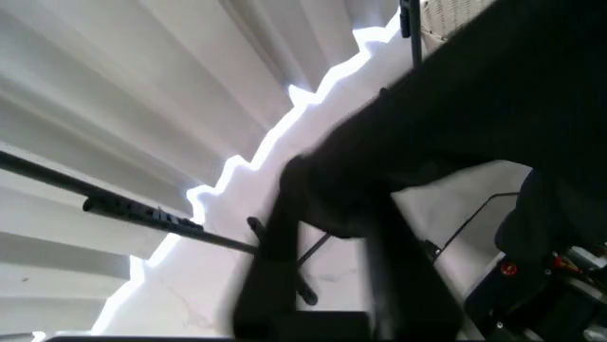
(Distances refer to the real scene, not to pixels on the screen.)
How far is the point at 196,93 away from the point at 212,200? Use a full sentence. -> The 3D distance between the point at 196,93 and the point at 212,200 comes to 48.5 cm.
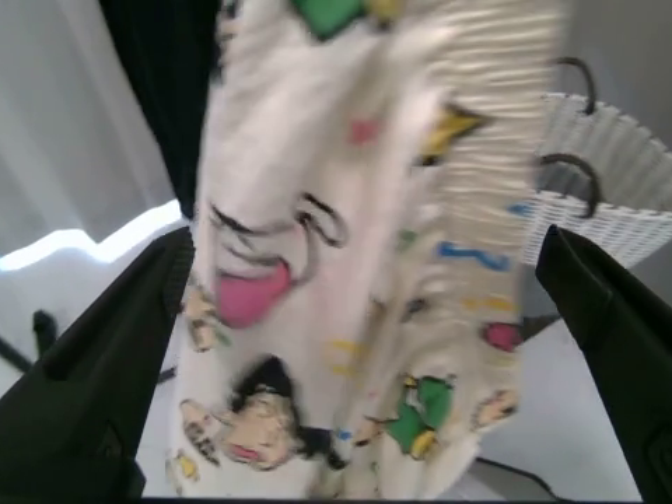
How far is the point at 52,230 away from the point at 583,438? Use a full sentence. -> The 3D distance between the point at 52,230 and the point at 583,438 comes to 124.4 cm.
